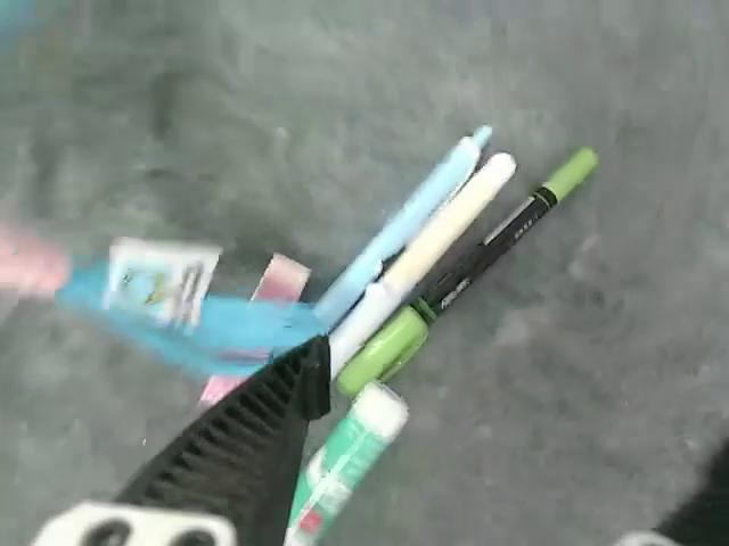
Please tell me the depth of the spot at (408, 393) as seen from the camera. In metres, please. The spot at (408, 393) sits about 0.211 metres away.
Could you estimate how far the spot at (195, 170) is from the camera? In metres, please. 0.203 metres from the camera.
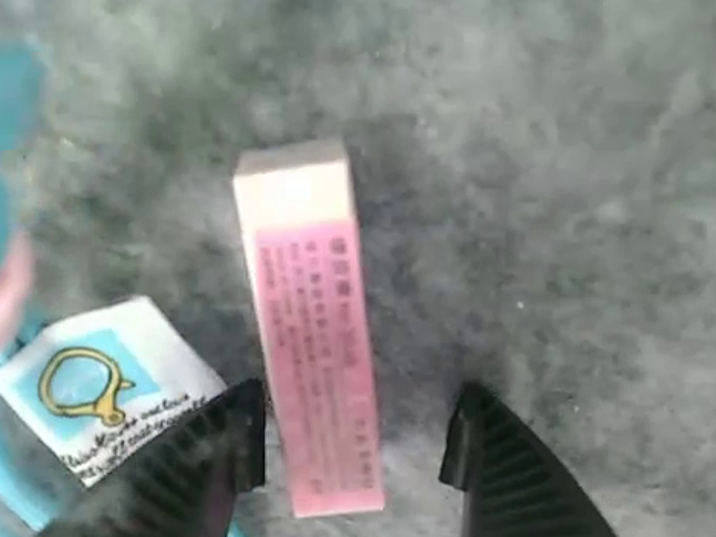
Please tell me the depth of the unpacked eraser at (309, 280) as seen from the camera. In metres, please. The unpacked eraser at (309, 280) sits about 0.097 metres away.
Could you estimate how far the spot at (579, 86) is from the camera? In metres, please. 0.104 metres from the camera.
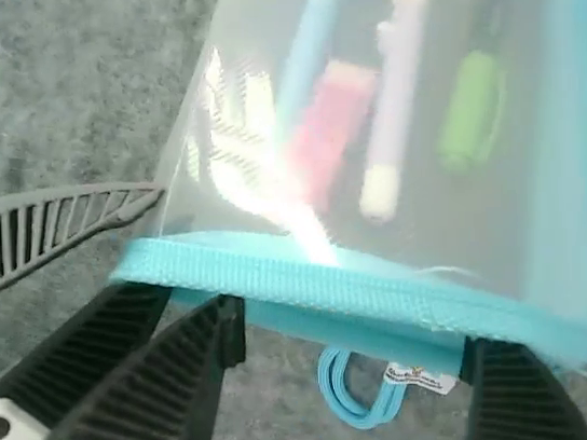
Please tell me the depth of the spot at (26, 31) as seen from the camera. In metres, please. The spot at (26, 31) sits about 0.214 metres away.
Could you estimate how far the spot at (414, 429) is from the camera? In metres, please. 0.248 metres from the camera.
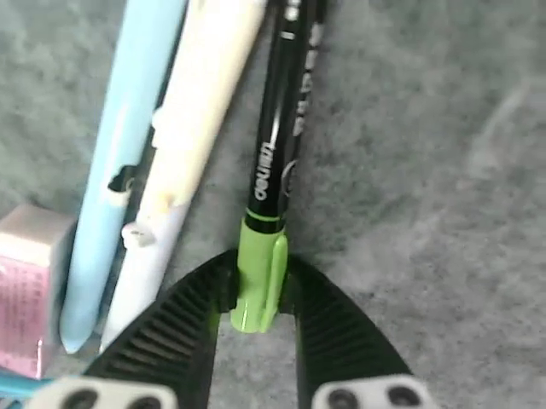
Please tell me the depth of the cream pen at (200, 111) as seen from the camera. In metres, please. The cream pen at (200, 111) sits about 0.089 metres away.
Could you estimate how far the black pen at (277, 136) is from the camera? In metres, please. 0.087 metres from the camera.
